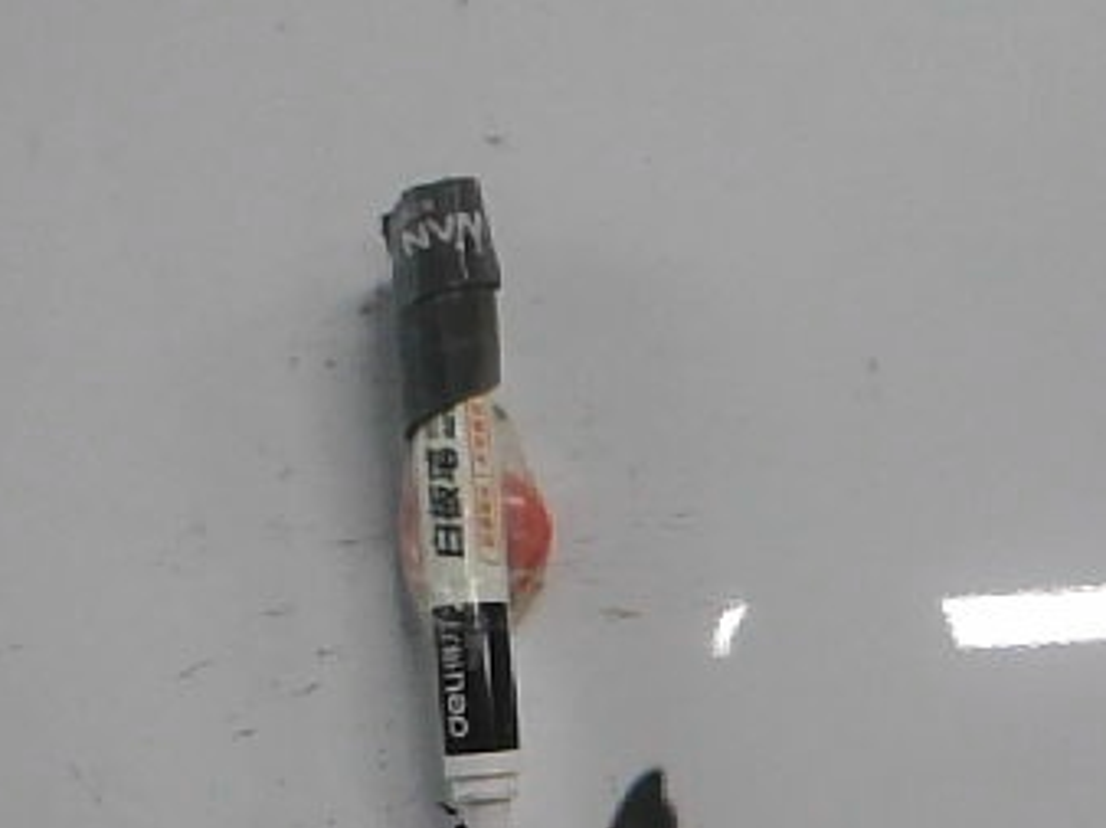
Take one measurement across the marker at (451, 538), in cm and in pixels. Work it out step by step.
Real size ≈ 2.0 cm
Endpoints: (404, 541), (512, 535)
Apparent size = √((512 − 404)² + (541 − 535)²) = 108 px
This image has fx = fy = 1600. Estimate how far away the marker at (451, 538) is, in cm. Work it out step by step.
Distance = focal length × real size / apparent size = 1600 × 2.0 / 108 = 29.6 cm
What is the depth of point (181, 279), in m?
0.32
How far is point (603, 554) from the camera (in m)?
0.32
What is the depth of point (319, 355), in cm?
31.8
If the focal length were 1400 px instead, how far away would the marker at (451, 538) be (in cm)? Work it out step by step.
Distance = focal length × real size / apparent size = 1400 × 2.0 / 108 = 25.9 cm
